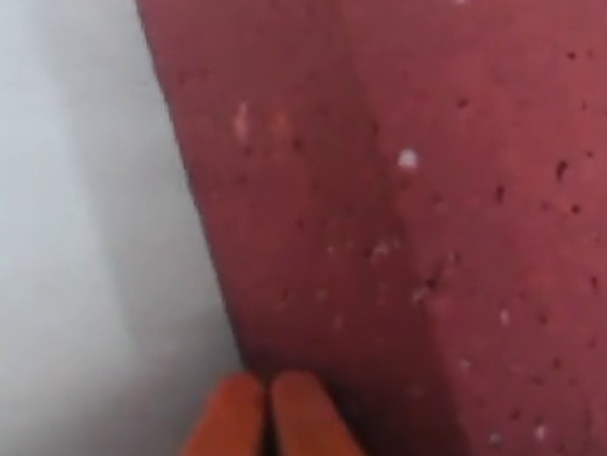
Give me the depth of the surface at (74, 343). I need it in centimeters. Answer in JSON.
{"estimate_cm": 13.2}
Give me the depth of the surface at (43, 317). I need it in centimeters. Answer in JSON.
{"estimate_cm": 13.0}
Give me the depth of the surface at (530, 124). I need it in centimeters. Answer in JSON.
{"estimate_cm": 10.8}
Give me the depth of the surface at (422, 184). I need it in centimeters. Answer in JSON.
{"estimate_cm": 9.9}
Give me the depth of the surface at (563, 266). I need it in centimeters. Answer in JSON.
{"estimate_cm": 11.0}
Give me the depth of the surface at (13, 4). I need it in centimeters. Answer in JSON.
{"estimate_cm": 13.1}
